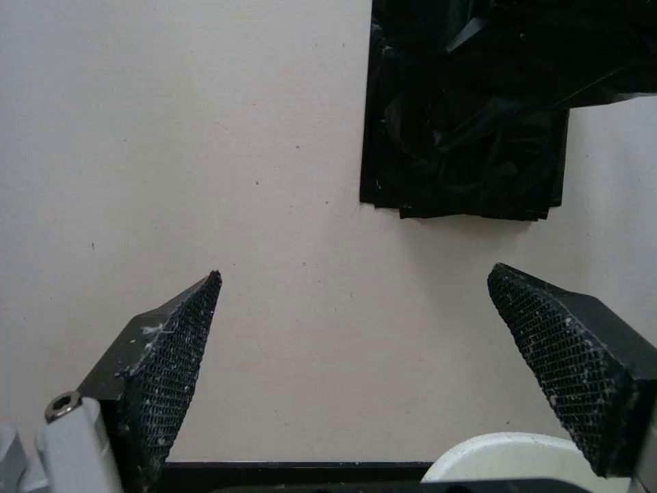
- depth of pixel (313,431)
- about 57.7cm
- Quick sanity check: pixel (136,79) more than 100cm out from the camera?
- no
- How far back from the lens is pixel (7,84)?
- about 47.4cm
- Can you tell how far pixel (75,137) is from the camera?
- about 48.9cm
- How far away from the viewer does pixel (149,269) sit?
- about 52.5cm
